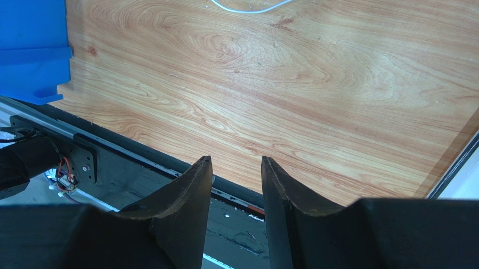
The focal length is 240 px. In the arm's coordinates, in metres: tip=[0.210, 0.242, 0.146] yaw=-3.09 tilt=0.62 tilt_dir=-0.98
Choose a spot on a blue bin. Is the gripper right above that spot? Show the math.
Blue bin: at (35, 50)
Going straight down, the gripper lands at: (278, 108)
Offset right in the picture ≈ -0.297 m
Offset up in the picture ≈ 0.064 m
Picture right, in the arm's axes = (cos(yaw), sin(yaw)) = (cos(-3.09), sin(-3.09)) = (-0.999, -0.052)
Picture up, in the arm's axes = (-sin(yaw), cos(yaw)) = (0.052, -0.999)
Move = offset right · picture right + offset up · picture up = -0.297 · (-0.999, -0.052) + 0.064 · (0.052, -0.999) = (0.300, -0.048) m
Target = tip + move = (0.210, 0.242) + (0.300, -0.048) = (0.510, 0.194) m
Distance to move = √(0.300² + (-0.048)²) = 0.304 m
Lined up (within 0.02 m)? 0.304 ≥ 0.02, so no
